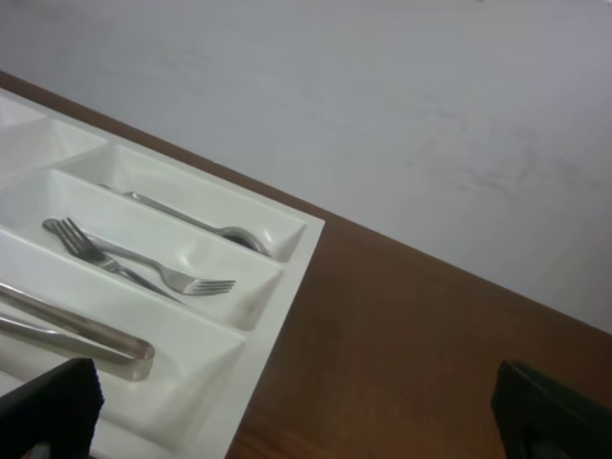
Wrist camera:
Distance of pixel x=176, y=417 from the lens? [meters] Answer: 0.266
Distance of pixel x=158, y=64 from the lens? [meters] Answer: 0.621
Distance of pixel x=130, y=144 from the lens? [meters] Answer: 0.480
Distance of pixel x=361, y=305 from the lens? [meters] Answer: 0.453
Distance of pixel x=228, y=49 from the lens? [meters] Answer: 0.590
Distance of pixel x=341, y=78 from the lens? [meters] Answer: 0.573
